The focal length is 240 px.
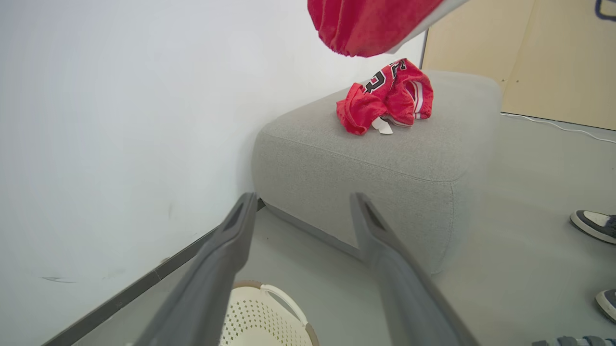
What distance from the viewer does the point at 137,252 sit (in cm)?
53.9

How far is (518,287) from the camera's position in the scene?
555 mm

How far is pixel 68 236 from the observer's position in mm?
423

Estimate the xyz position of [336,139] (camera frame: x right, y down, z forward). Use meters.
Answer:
(0.062, -0.058, 0.515)

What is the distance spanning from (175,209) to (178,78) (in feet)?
1.029

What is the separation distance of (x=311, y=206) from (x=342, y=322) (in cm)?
25.9

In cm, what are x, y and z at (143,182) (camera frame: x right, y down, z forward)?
(-35.7, 3.4, 50.4)

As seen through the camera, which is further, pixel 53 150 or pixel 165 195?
pixel 165 195

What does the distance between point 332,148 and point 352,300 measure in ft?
1.168

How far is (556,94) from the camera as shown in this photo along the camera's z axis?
4.633 ft

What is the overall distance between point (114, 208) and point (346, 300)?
54.3cm

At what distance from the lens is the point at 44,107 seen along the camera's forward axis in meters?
0.349

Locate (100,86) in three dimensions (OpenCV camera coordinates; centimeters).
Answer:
(-36.3, -14.0, 39.9)

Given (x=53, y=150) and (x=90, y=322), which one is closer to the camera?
(x=53, y=150)

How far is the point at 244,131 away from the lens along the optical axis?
67.7 cm

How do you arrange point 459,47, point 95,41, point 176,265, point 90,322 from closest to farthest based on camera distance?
1. point 95,41
2. point 90,322
3. point 176,265
4. point 459,47

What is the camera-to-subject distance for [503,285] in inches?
22.24

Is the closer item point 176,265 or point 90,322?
point 90,322

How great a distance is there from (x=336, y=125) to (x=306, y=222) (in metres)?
0.263

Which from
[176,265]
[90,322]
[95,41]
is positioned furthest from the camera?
[176,265]

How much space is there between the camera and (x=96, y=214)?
451mm

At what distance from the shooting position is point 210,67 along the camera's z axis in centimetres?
54.2

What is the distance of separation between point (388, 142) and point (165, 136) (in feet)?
1.558
